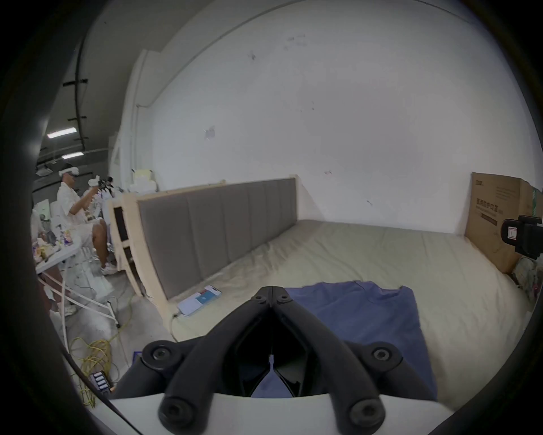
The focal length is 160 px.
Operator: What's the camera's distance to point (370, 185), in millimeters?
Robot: 1024
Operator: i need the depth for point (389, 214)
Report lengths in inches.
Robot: 39.0
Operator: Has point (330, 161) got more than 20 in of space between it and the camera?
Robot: Yes.
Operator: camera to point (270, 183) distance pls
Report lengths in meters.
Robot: 0.947
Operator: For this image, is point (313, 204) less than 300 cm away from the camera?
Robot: Yes.
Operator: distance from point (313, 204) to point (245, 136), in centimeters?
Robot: 96.3
